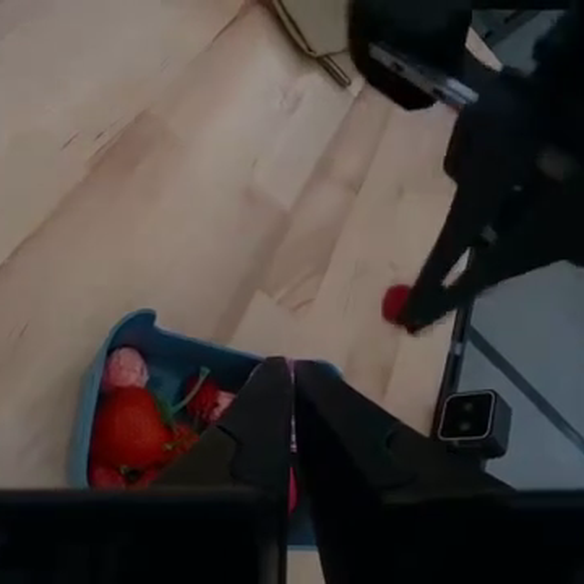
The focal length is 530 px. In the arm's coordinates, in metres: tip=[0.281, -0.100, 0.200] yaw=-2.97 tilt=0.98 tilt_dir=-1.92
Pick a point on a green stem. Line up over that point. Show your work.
Green stem: pixel (203, 370)
Where the gripper would land: (17, 483)
Gap right in the picture ≈ 0.087 m
Gap up in the picture ≈ 0.068 m
Picture right, in the arm's axes = (cos(yaw), sin(yaw)) = (cos(-2.97), sin(-2.97)) = (-0.985, -0.171)
Picture up, in the arm's axes = (-sin(yaw), cos(yaw)) = (0.171, -0.985)
Move = gap right × picture right + gap up × picture up = 0.087 × (-0.985, -0.171) + 0.068 × (0.171, -0.985) = (-0.074, -0.082) m
Goal = tip + move = (0.281, -0.100) + (-0.074, -0.082) = (0.207, -0.182) m
Distance to move = √((-0.074)² + (-0.082)²) = 0.110 m
Lined up before the move (within 0.02 m)? 0.110 ≥ 0.02, so no
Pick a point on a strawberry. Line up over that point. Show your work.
Strawberry: pixel (132, 437)
Where the gripper would land: (17, 483)
Gap right in the picture ≈ 0.041 m
Gap up in the picture ≈ 0.022 m
Picture right, in the arm's axes = (cos(yaw), sin(yaw)) = (cos(-2.97), sin(-2.97)) = (-0.985, -0.171)
Picture up, in the arm's axes = (-sin(yaw), cos(yaw)) = (0.171, -0.985)
Move = gap right × picture right + gap up × picture up = 0.041 × (-0.985, -0.171) + 0.022 × (0.171, -0.985) = (-0.037, -0.029) m
Goal = tip + move = (0.281, -0.100) + (-0.037, -0.029) = (0.244, -0.129) m
Distance to move = √((-0.037)² + (-0.029)²) = 0.047 m
Lined up before the move (within 0.02 m)? 0.047 ≥ 0.02, so no
